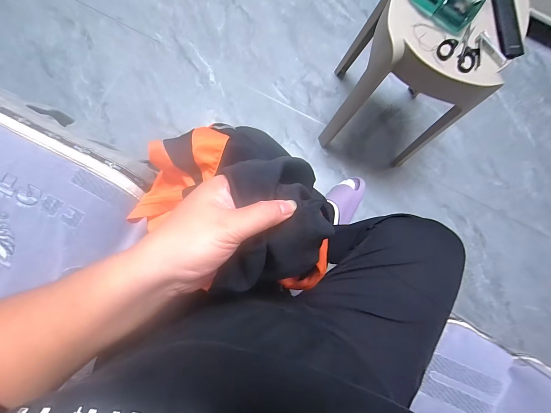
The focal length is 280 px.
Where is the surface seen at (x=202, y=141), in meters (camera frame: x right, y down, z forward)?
(-0.101, -0.091, 0.394)

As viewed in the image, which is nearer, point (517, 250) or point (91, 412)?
point (91, 412)

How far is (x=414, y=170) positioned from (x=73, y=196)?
38.30 inches

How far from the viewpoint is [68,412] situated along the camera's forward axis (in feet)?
0.46

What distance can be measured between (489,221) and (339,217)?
596 millimetres

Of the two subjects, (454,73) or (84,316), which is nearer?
(84,316)

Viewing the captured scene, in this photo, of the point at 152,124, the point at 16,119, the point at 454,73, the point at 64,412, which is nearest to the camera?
the point at 64,412

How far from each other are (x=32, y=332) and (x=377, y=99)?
1.15m

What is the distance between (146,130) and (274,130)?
0.42 m

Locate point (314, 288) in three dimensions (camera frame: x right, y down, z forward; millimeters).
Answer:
(68, 143, 490)

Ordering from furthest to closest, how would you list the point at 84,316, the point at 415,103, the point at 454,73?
the point at 415,103 → the point at 454,73 → the point at 84,316

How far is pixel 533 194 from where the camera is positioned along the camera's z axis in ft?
3.35

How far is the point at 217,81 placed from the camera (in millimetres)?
977

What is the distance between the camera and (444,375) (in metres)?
0.49

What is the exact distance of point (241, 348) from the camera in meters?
0.23

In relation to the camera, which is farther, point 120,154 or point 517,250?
point 517,250

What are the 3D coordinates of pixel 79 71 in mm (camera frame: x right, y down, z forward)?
(-653, -448, 936)

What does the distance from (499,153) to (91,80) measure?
1.47 m

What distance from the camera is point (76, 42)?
941mm

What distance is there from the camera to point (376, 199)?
96.5 cm

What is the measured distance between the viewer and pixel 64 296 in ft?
0.67

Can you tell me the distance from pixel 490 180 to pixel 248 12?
1091 mm

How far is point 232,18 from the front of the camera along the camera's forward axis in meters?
1.02
